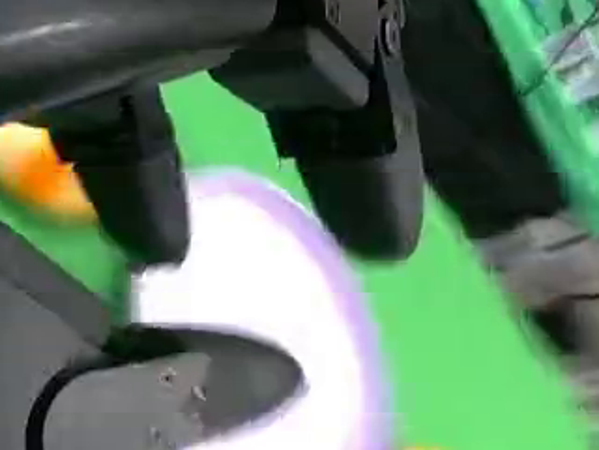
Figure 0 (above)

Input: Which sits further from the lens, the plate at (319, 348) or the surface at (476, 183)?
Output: The surface at (476, 183).
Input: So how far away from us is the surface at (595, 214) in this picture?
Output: ~42.3 in.
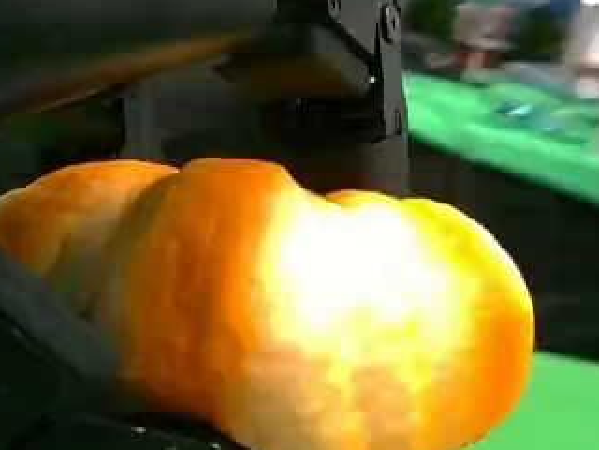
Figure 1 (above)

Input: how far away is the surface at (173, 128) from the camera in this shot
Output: ~32.3 in.
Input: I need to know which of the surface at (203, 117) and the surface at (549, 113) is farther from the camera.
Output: The surface at (549, 113).
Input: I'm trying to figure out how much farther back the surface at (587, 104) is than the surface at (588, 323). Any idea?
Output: ~12.9 in.
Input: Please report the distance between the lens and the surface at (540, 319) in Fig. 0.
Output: ~113.4 in.
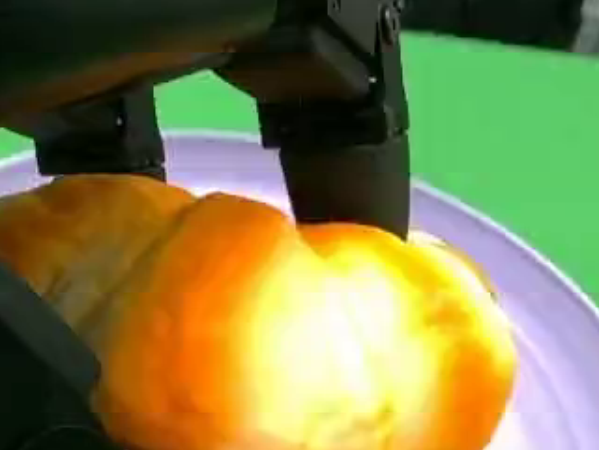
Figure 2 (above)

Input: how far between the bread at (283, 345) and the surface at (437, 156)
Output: ~9.8 in.
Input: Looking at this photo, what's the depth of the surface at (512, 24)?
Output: ~34.6 in.
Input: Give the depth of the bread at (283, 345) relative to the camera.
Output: ~4.1 in.
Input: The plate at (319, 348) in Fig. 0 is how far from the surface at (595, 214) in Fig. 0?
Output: ~30.0 in.
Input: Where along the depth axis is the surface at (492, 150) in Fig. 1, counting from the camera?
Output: ~31.7 in.
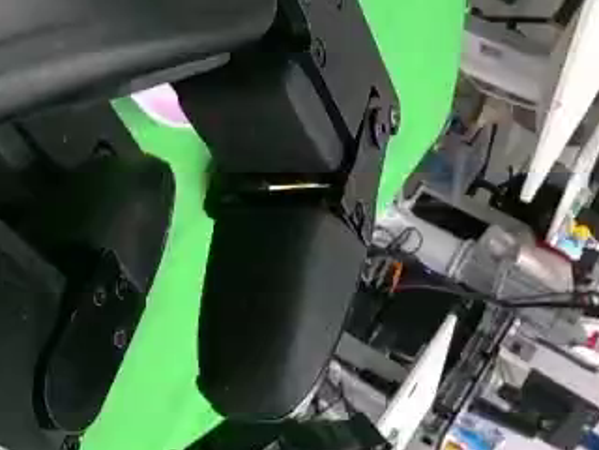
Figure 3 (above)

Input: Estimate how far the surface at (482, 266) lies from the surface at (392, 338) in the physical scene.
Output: ~18.6 in.
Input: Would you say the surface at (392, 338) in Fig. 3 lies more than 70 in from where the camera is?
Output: Yes.
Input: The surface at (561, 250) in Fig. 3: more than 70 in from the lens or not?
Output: Yes.
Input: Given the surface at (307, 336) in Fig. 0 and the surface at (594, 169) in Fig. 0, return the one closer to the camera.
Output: The surface at (307, 336) in Fig. 0.
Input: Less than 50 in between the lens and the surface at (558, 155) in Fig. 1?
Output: Yes.
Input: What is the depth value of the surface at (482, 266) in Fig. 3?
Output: ~118.3 in.
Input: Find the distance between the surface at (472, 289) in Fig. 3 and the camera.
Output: ~117.9 in.
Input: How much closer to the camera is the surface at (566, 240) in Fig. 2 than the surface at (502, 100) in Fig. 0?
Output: 28.6 in.
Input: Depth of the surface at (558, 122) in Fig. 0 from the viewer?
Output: ~39.9 in.
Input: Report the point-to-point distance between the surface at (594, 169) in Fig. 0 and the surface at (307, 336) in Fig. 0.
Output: ~29.2 in.
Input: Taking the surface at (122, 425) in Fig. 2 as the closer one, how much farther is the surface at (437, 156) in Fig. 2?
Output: ~9.5 in.
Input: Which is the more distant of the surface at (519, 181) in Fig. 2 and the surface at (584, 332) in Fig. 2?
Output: The surface at (519, 181) in Fig. 2.
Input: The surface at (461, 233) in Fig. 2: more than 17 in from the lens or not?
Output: No.
